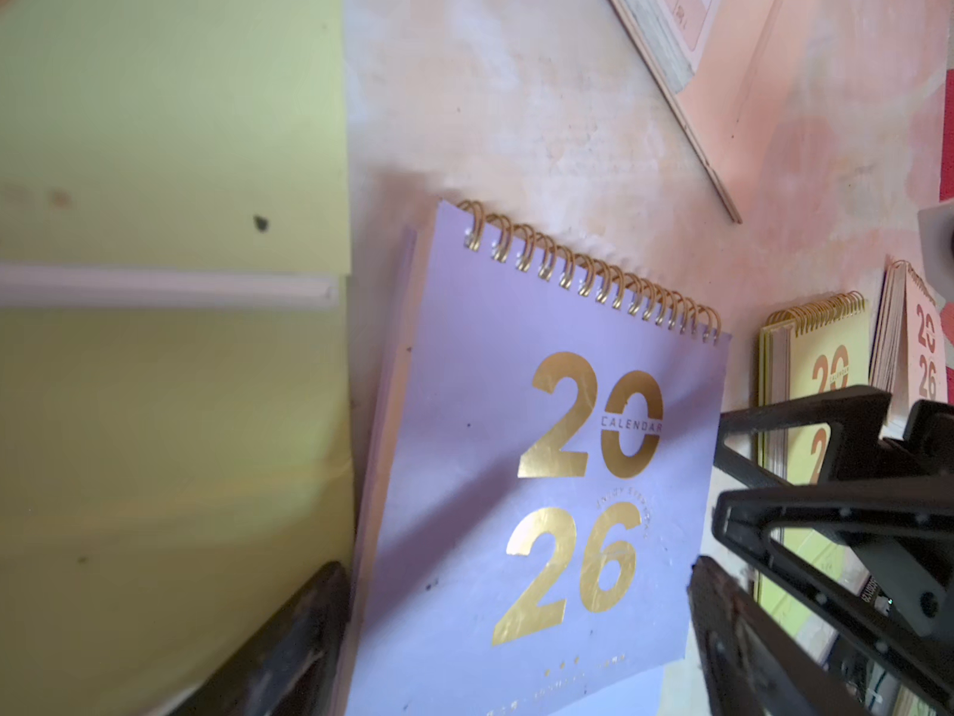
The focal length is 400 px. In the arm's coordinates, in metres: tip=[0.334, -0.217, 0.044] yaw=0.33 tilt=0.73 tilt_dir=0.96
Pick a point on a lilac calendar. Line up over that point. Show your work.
Lilac calendar: at (537, 466)
Where the gripper would land: (480, 548)
Error right in the image ≈ 0.018 m
Error up in the image ≈ 0.018 m
Image right, in the arm's axes = (cos(yaw), sin(yaw)) = (cos(0.33), sin(0.33)) = (0.946, 0.324)
Image up, in the arm's axes = (-sin(yaw), cos(yaw)) = (-0.324, 0.946)
Move = error right × image right + error up × image up = 0.018 × (0.946, 0.324) + 0.018 × (-0.324, 0.946) = (0.011, 0.023) m
Target = tip + move = (0.334, -0.217) + (0.011, 0.023) = (0.345, -0.194) m
Distance to move = √(0.011² + 0.023²) = 0.025 m
Already lined up (within 0.02 m)? 0.025 ≥ 0.02, so no
